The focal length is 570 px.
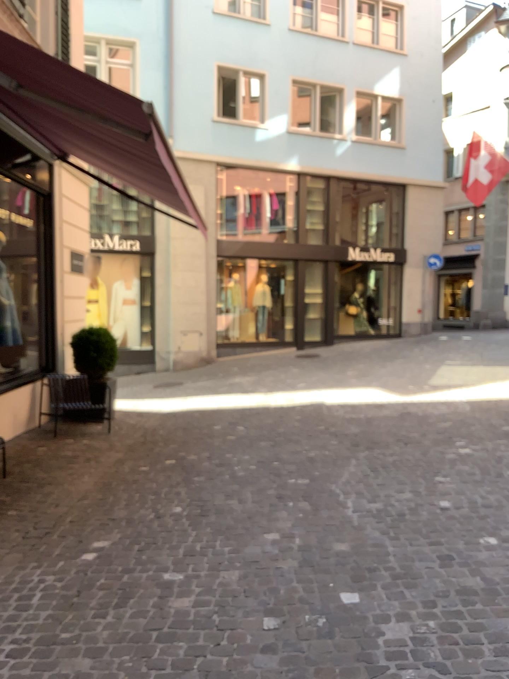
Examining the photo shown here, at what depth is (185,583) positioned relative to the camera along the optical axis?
300cm

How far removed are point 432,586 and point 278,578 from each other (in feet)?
2.54

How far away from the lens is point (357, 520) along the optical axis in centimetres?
378

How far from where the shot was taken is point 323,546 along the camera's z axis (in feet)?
11.1

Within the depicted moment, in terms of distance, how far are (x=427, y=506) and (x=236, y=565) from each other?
1.52 metres

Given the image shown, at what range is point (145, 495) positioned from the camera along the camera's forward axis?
14.8 feet

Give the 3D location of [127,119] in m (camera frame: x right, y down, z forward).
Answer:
(-0.80, -1.37, 3.58)

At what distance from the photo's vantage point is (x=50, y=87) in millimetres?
3604

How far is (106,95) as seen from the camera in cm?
355

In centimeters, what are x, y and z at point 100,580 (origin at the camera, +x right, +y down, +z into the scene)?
(-83, 131, 308)

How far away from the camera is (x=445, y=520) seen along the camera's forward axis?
3.71 metres

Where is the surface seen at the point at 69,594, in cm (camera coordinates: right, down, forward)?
(-96, 132, 294)

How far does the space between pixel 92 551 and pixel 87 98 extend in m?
2.79

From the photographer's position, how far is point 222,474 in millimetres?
4934

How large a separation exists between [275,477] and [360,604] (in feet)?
6.95

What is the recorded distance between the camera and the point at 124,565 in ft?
10.7
